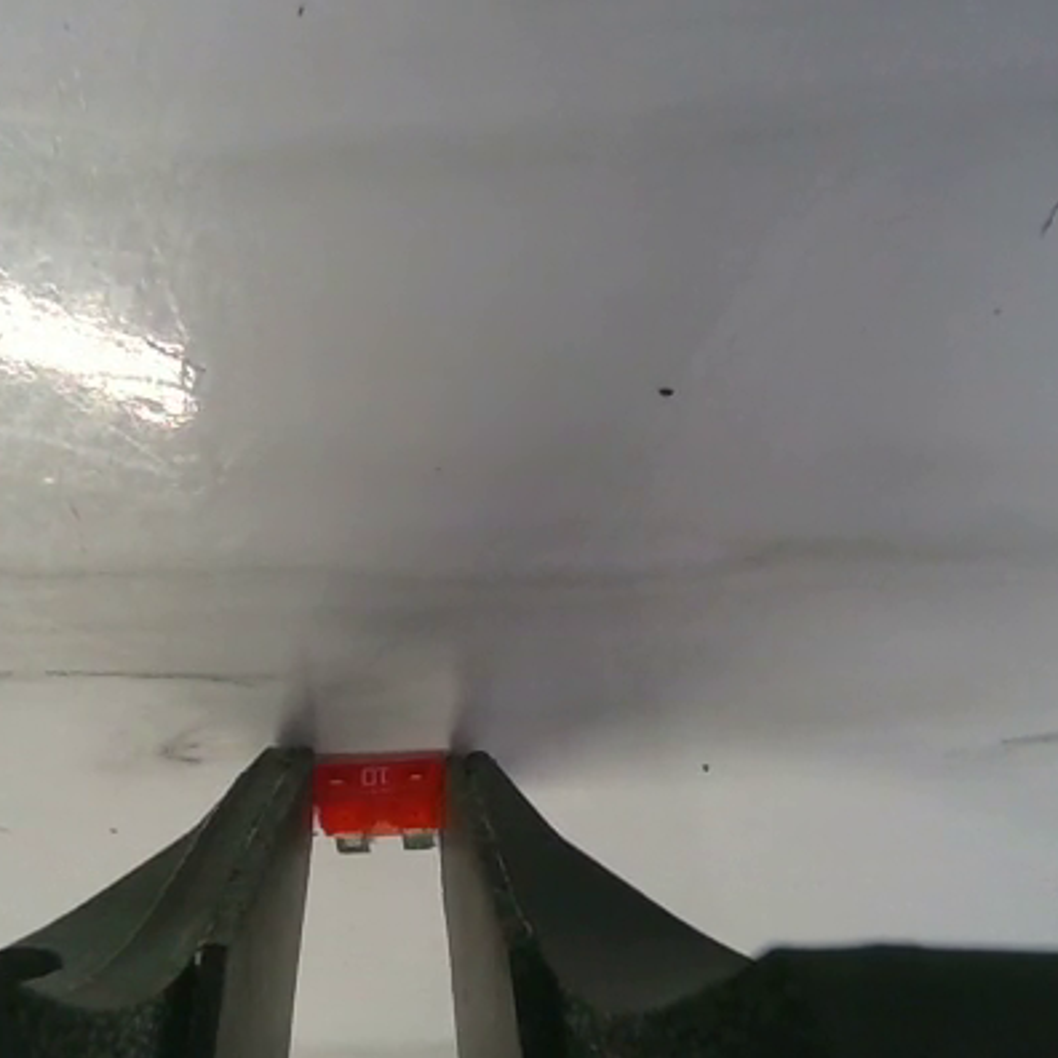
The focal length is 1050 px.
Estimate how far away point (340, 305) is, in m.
0.106
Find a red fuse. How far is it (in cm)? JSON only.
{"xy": [372, 797], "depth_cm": 14.7}
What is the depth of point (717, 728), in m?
0.148
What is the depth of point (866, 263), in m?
0.105
